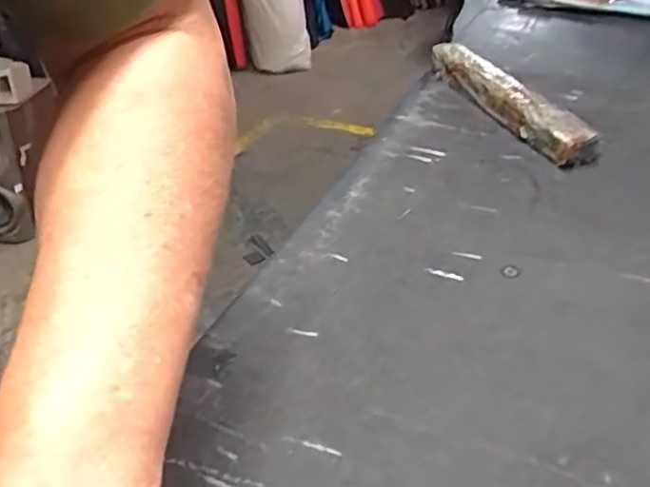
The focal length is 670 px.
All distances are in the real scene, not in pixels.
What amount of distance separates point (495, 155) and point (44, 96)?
1703mm

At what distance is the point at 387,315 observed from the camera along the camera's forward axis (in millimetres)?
430

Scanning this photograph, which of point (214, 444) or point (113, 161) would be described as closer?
point (113, 161)

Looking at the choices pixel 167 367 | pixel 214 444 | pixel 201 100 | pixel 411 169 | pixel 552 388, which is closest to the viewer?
pixel 167 367

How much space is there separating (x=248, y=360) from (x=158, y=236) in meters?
0.169

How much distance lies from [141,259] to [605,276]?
1.200ft

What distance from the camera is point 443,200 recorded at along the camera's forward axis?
1.860ft

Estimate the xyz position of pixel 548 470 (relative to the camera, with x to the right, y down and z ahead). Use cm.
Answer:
(11.3, 11.4, 33.6)

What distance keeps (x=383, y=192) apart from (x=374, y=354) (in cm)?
20.1

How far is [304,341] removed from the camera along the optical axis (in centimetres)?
40.7

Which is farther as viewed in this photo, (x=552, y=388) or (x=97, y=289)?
(x=552, y=388)

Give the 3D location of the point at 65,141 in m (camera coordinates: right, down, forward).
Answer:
(-0.102, -0.040, 0.262)

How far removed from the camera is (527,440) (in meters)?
0.351

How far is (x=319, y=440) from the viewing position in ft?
1.122

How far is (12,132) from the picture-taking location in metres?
1.992

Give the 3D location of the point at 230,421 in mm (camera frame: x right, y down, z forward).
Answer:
(-49, 94, 350)

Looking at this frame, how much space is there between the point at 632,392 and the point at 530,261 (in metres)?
0.121

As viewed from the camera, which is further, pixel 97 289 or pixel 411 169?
pixel 411 169

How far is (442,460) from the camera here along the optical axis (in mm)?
334

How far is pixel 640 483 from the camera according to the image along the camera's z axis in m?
0.325

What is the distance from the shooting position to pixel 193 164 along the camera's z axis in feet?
0.871

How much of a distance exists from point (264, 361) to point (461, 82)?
50.7 cm

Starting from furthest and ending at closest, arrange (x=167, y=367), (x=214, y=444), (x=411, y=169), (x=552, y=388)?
1. (x=411, y=169)
2. (x=552, y=388)
3. (x=214, y=444)
4. (x=167, y=367)
